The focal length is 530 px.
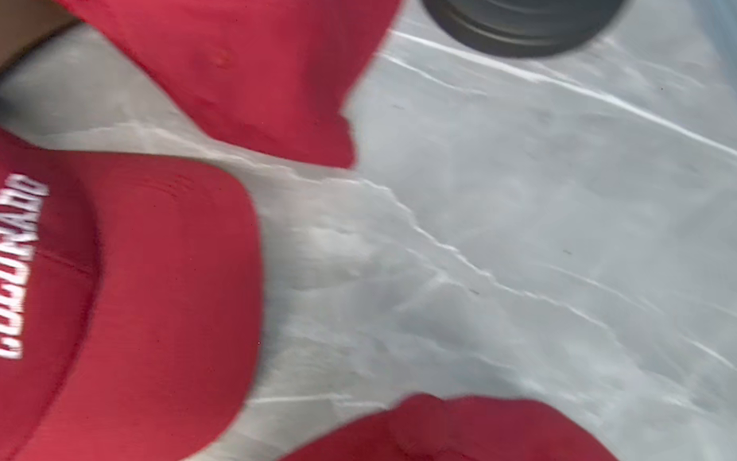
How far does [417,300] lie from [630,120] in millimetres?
143

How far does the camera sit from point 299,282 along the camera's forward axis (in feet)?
0.892

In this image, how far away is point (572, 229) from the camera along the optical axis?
305 mm

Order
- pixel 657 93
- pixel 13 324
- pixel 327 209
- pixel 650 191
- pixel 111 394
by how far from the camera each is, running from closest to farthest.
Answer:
pixel 13 324 → pixel 111 394 → pixel 327 209 → pixel 650 191 → pixel 657 93

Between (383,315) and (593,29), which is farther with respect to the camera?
(593,29)

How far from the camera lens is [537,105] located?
331 millimetres

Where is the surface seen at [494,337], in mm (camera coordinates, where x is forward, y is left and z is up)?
(277, -54, -48)

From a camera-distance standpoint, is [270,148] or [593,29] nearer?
[270,148]

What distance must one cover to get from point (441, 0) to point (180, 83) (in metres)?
0.169

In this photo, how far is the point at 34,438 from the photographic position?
200 millimetres

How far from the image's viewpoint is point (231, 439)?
0.236 m

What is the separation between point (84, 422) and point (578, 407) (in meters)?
0.221

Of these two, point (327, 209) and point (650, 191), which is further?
point (650, 191)

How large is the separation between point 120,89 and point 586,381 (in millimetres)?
280

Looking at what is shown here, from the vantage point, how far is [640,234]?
0.310 metres

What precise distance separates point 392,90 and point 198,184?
0.123m

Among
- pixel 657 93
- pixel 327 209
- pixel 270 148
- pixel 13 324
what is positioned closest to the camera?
pixel 13 324

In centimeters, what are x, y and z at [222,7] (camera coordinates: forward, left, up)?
(21.7, 5.9, 8.3)

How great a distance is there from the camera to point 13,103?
11.28 inches

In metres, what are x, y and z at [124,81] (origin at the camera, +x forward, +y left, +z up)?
(0.304, 0.145, 0.085)

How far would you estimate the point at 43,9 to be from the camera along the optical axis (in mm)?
278

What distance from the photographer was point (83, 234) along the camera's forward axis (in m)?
0.214

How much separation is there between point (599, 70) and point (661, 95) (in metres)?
0.031
